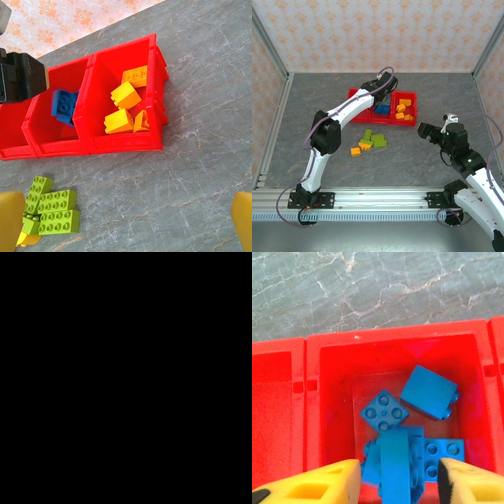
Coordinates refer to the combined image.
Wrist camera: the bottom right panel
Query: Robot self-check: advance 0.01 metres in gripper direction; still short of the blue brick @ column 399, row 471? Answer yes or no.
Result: yes
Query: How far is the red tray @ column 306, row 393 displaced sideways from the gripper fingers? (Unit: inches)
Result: 2.3 inches to the left
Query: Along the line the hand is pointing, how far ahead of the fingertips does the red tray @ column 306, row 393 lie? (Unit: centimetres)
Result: 5.6 centimetres
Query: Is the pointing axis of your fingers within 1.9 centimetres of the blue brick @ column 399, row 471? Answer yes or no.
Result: no
